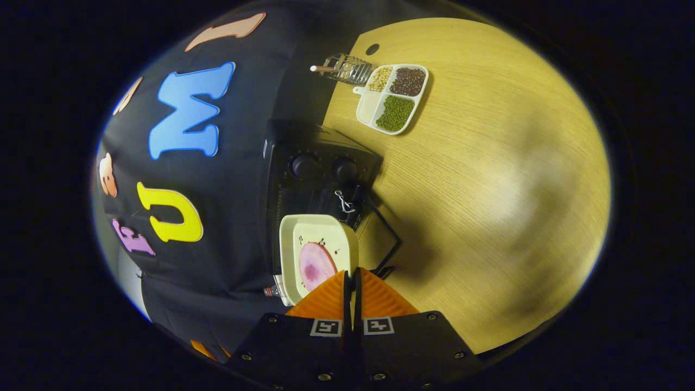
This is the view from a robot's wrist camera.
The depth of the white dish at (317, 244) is 19 centimeters.
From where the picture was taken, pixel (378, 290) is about 10 centimeters away.
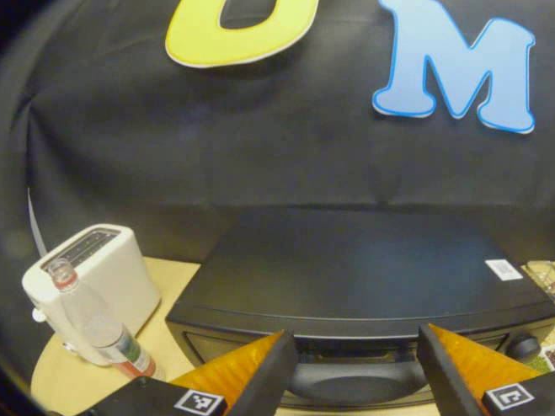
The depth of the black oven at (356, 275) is 22 centimeters.
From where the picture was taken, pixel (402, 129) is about 41 centimeters away.
